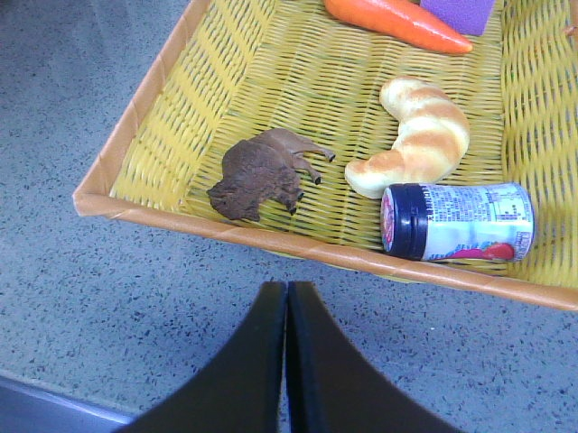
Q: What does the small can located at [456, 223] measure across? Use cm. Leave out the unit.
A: 4.4
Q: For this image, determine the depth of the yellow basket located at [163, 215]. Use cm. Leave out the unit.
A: 22.2
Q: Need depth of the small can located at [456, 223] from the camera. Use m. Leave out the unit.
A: 0.255
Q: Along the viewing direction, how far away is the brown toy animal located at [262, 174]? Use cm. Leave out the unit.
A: 28.7
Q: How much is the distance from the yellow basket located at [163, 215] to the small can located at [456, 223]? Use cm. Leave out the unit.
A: 16.2
